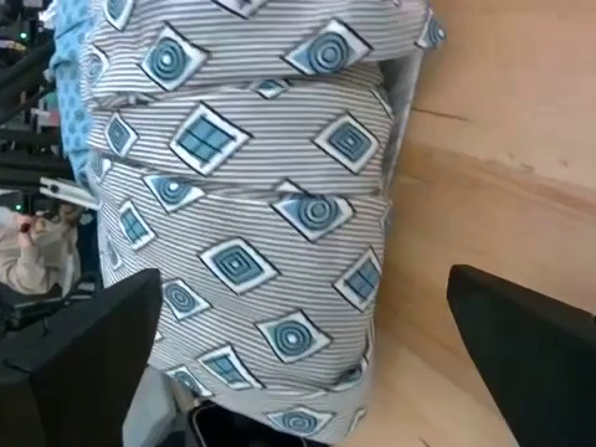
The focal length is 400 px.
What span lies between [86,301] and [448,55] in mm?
139

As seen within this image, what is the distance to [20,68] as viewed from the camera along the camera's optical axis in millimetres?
414

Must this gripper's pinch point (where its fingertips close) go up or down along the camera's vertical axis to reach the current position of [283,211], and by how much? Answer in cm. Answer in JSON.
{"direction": "up", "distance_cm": 2.1}

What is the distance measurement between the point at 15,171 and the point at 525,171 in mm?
499

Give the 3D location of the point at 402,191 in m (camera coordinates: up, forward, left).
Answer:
(0.013, 0.163, -0.041)

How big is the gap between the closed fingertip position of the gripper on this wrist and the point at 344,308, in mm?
26

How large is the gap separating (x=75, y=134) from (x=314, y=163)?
28.6 centimetres

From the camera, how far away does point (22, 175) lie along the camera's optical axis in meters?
0.441

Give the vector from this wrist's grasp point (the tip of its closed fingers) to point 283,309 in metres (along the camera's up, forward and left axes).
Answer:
(-0.010, 0.020, 0.009)

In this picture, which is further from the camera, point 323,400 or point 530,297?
point 323,400

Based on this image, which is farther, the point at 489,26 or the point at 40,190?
the point at 40,190

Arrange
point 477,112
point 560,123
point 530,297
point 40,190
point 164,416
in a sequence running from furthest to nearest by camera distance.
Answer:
point 164,416
point 40,190
point 477,112
point 560,123
point 530,297

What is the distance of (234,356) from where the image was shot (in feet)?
0.447

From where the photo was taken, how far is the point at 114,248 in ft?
0.506

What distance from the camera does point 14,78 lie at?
414 millimetres

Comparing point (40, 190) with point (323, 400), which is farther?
point (40, 190)

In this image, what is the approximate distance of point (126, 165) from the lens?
0.139 m

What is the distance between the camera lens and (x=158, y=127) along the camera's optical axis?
0.428 ft

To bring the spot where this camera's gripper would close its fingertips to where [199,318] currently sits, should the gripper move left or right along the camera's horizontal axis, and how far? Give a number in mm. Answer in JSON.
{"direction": "left", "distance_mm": 39}

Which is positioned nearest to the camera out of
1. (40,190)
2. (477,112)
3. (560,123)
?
(560,123)

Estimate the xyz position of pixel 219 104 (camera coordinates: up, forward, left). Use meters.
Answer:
(0.037, 0.124, 0.025)

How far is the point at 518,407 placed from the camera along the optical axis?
8.6 cm

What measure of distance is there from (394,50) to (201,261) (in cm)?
8.9

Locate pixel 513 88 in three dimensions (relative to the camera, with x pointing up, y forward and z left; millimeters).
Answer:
(42, 127, -66)

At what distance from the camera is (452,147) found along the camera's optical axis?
145mm

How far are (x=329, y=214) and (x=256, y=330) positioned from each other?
45 millimetres

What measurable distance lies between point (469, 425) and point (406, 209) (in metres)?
0.079
